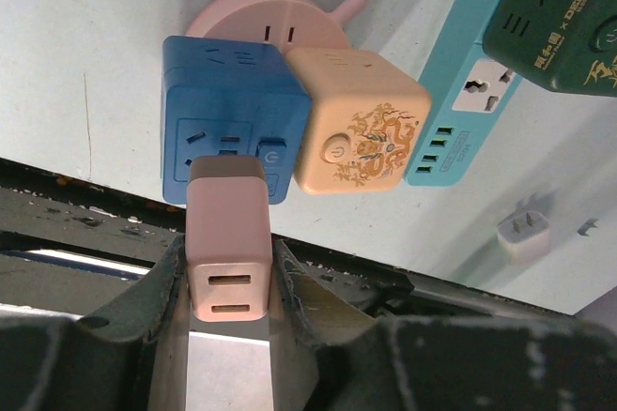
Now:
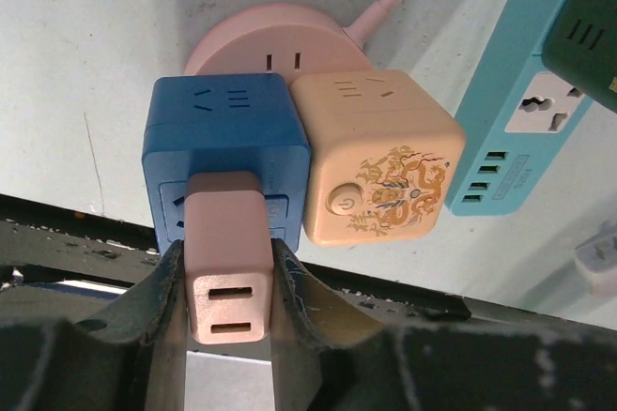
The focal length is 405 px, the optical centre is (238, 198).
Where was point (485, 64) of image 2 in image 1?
[437, 53]
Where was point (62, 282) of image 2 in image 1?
[38, 252]
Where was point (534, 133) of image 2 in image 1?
[474, 112]
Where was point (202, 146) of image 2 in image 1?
[226, 87]
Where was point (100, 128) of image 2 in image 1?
[97, 89]
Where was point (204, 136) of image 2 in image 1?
[225, 80]
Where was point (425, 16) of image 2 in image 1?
[392, 7]
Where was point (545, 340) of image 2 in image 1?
on the gripper
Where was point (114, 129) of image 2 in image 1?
[111, 91]
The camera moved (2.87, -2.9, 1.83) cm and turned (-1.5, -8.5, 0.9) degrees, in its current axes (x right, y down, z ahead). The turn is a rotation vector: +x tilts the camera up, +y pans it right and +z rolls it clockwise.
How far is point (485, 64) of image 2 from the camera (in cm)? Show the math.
Match in image 1: (437, 53)
Lens distortion: small
Without the rotation = (437, 53) rotated by (1.5, 8.5, -0.9) degrees = (518, 23)
Shift in y = 23 - 64 = -41 px
Pixels from centre = 23 - 198 = -175 px
Depth = (focal length * move down - pixels from centre * move ahead) / shift = (405 * (-2.9) - (-175) * 1.83) / (-41) = (-1174.5 - (-320.25)) / (-41) = -854.25 / (-41) = 20.8 cm
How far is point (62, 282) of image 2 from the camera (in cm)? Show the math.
Match in image 1: (38, 252)
Lens distortion: small
Without the rotation = (38, 252) rotated by (1.5, 8.5, -0.9) degrees = (109, 241)
Shift in x = 109 - 62 = 47 px
Pixels from centre = 109 - 238 = -129 px
Depth = (focal length * move right - pixels from centre * move ahead) / shift = (405 * 2.87 - (-129) * 1.83) / 47 = (1162.35 - (-236.07)) / 47 = 1398.42 / 47 = 29.8 cm
